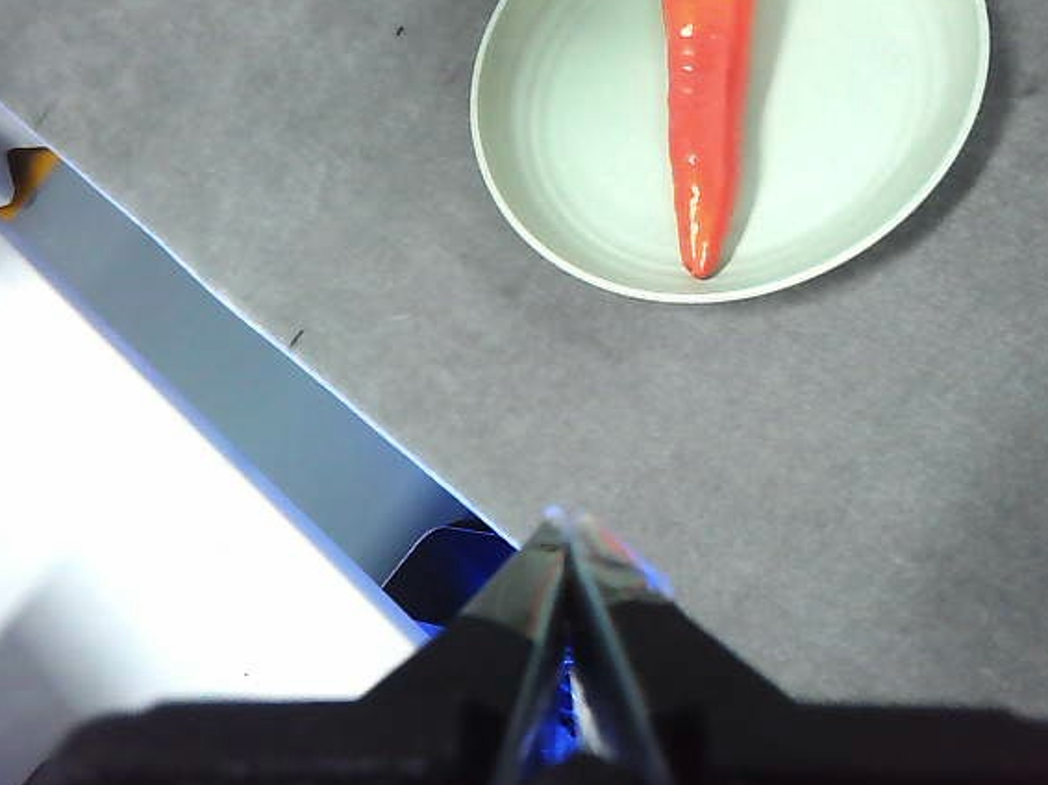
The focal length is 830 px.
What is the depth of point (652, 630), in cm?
9.3
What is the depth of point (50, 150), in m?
0.475
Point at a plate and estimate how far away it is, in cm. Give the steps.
Position in the image: (871, 37)
Edge pixels: (471, 118), (974, 118)
Size in the image = 974 - 471 = 503 px
True size ≈ 19.0 cm
Distance = focal length · true size / size in the image = 830 · 19.0 / 503 = 31.4 cm
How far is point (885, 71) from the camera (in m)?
0.325
